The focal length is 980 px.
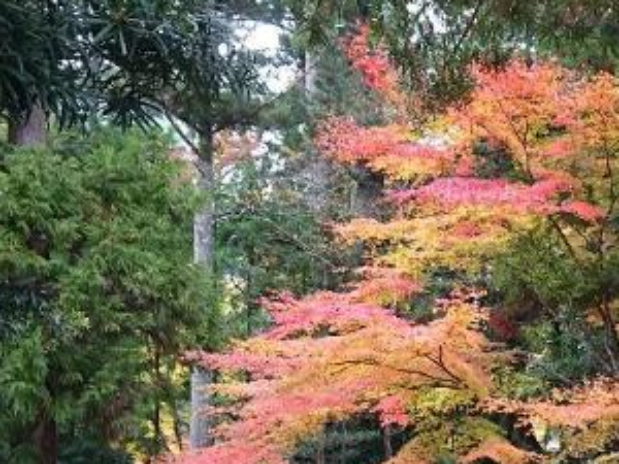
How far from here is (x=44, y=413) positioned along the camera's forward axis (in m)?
9.46

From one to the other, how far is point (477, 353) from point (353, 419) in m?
7.40

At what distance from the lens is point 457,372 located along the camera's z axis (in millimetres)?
9147

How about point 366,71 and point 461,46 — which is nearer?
point 461,46

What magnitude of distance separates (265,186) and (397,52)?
39.8 ft

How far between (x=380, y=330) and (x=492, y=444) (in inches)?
118

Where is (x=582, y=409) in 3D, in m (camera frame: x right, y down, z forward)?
(2.20, 1.43, 7.66)

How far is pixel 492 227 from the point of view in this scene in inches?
368

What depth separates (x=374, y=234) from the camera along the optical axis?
9.54 metres

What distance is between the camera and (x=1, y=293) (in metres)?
5.83

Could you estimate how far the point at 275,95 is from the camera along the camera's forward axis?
679 inches

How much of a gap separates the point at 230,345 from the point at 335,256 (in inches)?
174

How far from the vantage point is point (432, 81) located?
6859 millimetres

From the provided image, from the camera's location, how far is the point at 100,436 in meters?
11.6

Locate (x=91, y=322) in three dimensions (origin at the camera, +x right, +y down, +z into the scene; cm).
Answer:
(-191, 81, 898)

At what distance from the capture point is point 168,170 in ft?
31.7

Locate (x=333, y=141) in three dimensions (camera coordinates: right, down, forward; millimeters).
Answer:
(358, -1304, 14356)

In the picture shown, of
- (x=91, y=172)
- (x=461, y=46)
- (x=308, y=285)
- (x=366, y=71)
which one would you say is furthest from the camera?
(x=308, y=285)

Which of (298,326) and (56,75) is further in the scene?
(298,326)

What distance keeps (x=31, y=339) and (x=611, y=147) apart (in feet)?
17.6

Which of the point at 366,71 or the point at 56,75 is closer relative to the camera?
the point at 56,75

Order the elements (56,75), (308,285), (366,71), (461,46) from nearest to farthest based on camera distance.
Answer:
(56,75) → (461,46) → (366,71) → (308,285)

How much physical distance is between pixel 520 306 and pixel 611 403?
4531mm
